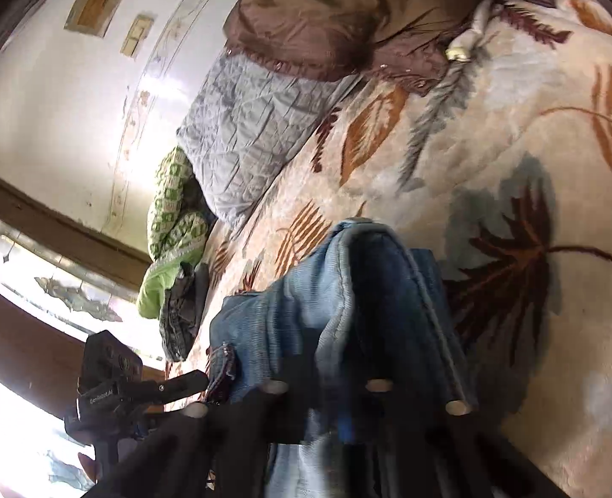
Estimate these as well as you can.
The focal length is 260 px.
Q: which is nearer, the point at x=219, y=174 or the point at x=284, y=345
A: point at x=284, y=345
Q: which is nearer, the point at x=444, y=138 or the point at x=525, y=350
A: point at x=525, y=350
Q: which is nearer, the point at x=188, y=413 or the point at x=524, y=193
A: point at x=188, y=413
Q: How far away does the point at x=398, y=129 sit from the point where this was shot, in m? Round it. Number only.
A: 0.26
Q: I want to know how far the point at x=284, y=345 is from the point at x=188, y=413. (in m) Round it. Number only.
A: 0.07
